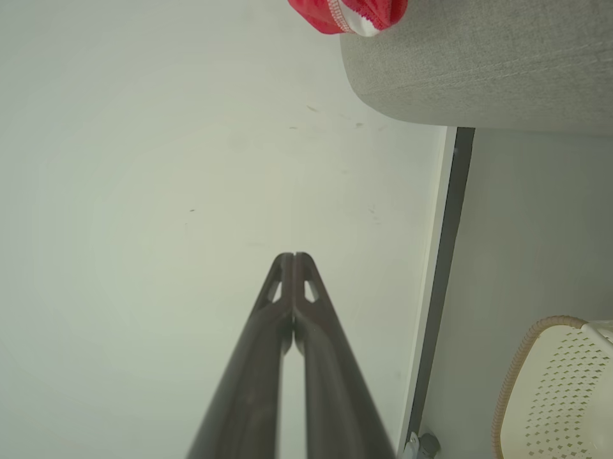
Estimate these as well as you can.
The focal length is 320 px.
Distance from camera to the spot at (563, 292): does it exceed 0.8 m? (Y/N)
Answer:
N
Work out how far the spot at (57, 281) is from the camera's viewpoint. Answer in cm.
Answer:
64.0
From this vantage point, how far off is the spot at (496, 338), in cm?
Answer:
61.8
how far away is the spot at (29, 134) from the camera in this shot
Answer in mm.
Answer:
539
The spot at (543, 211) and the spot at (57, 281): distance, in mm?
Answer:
936
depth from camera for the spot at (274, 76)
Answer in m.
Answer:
0.555
